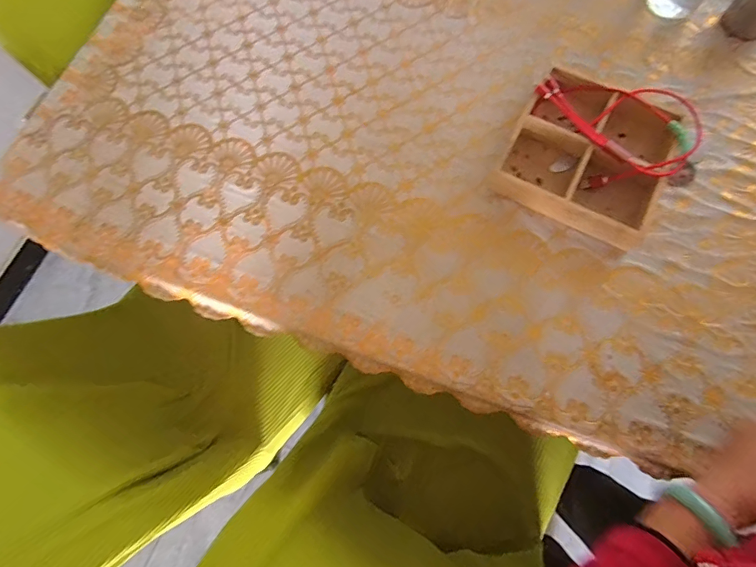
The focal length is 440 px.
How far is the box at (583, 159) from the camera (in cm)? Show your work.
Edge pixels: (526, 109), (690, 183)
True size ≈ 24.2 cm
Apparent size = √((690 − 526)² + (183 − 109)²) = 180 px
Distance from the camera = focal length × true size / apparent size = 440 × 24.2 / 180 = 59.2 cm
